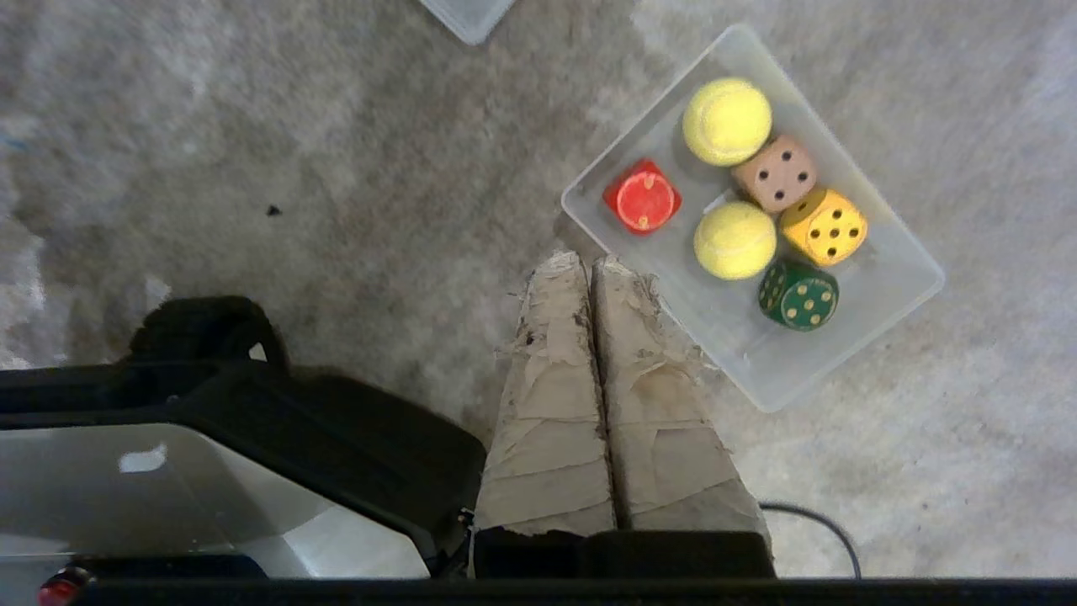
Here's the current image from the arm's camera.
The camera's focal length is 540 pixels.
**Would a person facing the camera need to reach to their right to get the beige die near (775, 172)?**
No.

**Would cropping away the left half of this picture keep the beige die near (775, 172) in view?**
Yes.

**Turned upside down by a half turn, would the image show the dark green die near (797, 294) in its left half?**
Yes.

